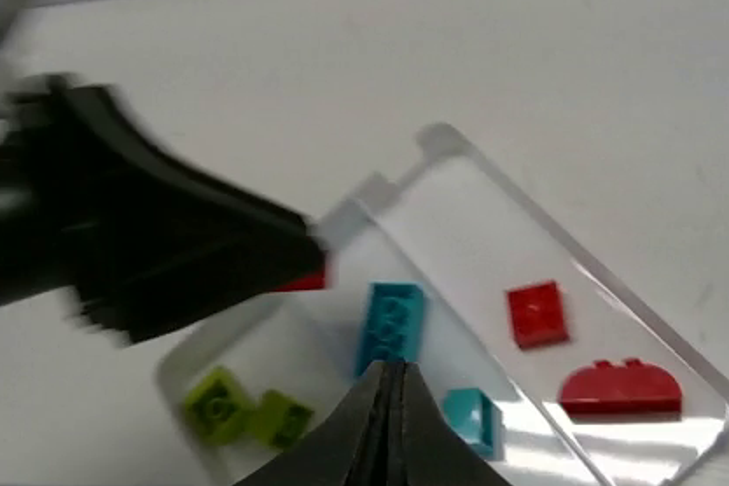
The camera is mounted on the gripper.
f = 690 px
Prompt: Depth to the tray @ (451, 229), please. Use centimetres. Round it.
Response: roughly 46 centimetres

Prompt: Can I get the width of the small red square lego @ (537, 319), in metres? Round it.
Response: roughly 0.03 metres

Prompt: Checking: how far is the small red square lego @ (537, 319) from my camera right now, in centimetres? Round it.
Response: roughly 40 centimetres

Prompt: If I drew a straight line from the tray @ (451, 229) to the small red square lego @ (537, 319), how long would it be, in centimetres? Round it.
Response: roughly 10 centimetres

